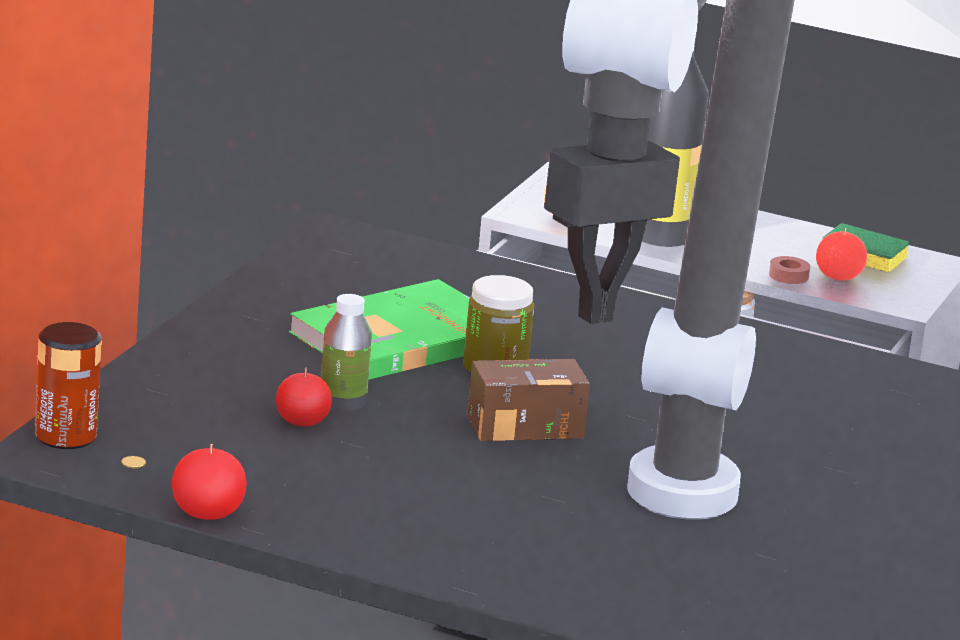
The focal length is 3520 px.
Q1. What's the as-the-crow-flies distance from the can at [67, 385] to the box at [528, 399]? Use meters.
A1. 0.50 metres

Q2. Distance, the jar at [498, 320] to pixel [206, 478]? Use meters.
A2. 0.50 metres

Q3. How much is the distance from the bottle at [347, 354] to pixel [426, 189]? Use meters.
A3. 3.21 metres

Q4. What's the as-the-crow-flies distance from pixel [541, 235] to pixel [752, 307]? Use meters.
A4. 0.34 metres

Q5. Can you see whether the jar at [498, 320] or pixel [426, 189] is farther from the camera?
A5. pixel [426, 189]

